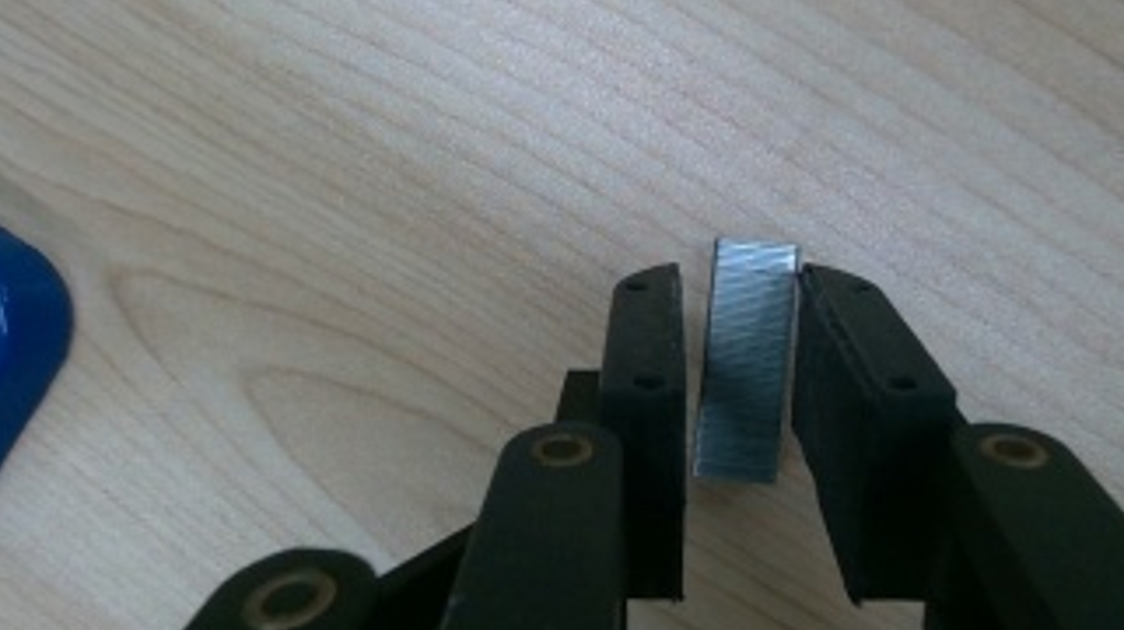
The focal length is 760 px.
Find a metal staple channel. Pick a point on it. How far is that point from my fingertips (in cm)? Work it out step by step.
Where the fingertips would meet: pixel (734, 323), depth ≈ 11.2 cm
Metal staple channel: pixel (751, 316), depth ≈ 9.7 cm
Forward = object depth − fingertip depth = 9.7 − 11.2 = -1.5 cm
Right of the fingertips ≈ 0.1 cm
Down from the fingertips ≈ -0.2 cm
Straight-line distance = √(forward² + right² + down²) = √((-1.5)² + 0.1² + (-0.2)²) = 1.5 cm
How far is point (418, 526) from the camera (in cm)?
12.1
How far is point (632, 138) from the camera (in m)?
0.121
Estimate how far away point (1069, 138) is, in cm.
11.7
